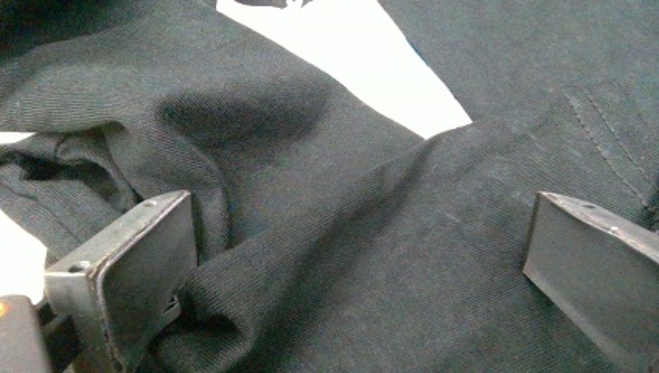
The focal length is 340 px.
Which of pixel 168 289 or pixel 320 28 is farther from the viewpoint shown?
pixel 320 28

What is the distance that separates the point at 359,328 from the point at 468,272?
0.102 feet

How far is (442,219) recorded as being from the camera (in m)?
0.091

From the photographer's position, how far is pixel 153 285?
0.069 metres

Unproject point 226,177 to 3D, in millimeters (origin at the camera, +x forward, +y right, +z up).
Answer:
(96, -29, 3)

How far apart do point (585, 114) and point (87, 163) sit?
0.148 meters

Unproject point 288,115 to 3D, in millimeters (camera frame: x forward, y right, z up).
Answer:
(99, -12, 21)

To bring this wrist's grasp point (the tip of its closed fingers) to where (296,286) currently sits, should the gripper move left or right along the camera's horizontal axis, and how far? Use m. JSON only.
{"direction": "left", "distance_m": 0.018}

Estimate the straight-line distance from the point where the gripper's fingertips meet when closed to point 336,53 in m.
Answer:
0.064

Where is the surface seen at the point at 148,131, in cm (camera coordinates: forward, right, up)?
(8.3, -4.5, 1.4)

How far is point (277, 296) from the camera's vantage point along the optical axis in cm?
7.7

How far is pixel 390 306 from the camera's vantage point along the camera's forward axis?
0.083 meters

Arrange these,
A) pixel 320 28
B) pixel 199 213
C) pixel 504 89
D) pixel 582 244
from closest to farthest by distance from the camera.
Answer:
1. pixel 582 244
2. pixel 199 213
3. pixel 504 89
4. pixel 320 28

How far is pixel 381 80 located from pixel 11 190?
0.389ft

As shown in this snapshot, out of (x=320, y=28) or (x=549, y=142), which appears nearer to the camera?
(x=549, y=142)

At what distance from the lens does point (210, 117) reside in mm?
89

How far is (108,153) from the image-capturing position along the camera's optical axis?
9.3 cm

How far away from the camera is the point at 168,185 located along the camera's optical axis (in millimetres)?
89

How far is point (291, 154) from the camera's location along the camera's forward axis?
100 mm

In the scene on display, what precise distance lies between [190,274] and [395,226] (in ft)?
0.172

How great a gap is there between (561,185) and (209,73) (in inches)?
4.05

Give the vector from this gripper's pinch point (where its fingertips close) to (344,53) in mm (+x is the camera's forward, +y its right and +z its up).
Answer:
(20, -4, 60)

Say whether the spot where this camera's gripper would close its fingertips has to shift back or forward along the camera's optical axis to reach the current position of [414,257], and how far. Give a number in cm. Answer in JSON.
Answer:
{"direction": "back", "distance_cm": 2.6}

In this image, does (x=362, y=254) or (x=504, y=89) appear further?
(x=504, y=89)

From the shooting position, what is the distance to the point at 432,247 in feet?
0.290

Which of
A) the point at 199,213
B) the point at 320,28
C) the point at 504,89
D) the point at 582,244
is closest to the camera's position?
the point at 582,244

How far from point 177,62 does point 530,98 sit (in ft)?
0.362
